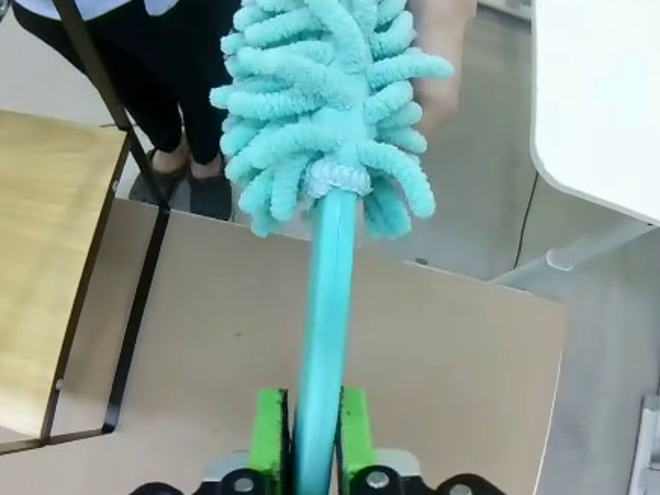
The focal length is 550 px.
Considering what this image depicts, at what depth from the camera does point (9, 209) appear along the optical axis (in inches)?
11.79

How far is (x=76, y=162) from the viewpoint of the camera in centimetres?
31.2

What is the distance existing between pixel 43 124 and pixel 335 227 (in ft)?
0.883

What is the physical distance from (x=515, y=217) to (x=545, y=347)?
1.063m

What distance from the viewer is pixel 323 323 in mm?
130

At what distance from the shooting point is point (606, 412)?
55.33 inches

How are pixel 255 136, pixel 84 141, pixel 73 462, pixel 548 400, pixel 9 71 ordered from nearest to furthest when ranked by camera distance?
pixel 255 136, pixel 84 141, pixel 73 462, pixel 548 400, pixel 9 71

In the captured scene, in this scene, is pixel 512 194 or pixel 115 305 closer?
pixel 115 305

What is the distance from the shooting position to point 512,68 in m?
1.626

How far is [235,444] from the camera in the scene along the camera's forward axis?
0.435 m

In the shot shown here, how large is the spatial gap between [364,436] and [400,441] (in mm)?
359

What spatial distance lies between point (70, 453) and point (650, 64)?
811 mm

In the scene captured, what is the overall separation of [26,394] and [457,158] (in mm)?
1394

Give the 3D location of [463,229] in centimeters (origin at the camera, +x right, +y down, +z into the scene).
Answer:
(36.6, -5.0, 146.2)

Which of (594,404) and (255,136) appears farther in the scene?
(594,404)

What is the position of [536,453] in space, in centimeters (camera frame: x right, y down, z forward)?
(19.8, 19.1, 46.7)

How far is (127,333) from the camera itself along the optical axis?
441mm

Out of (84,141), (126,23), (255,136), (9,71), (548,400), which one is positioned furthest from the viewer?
(9,71)

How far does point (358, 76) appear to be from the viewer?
0.138 meters

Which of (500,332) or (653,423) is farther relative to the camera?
(653,423)

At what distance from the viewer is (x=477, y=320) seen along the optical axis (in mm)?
491

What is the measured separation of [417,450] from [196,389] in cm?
19.9

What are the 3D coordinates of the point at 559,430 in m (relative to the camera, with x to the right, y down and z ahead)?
(0.645, 0.500, 1.372)
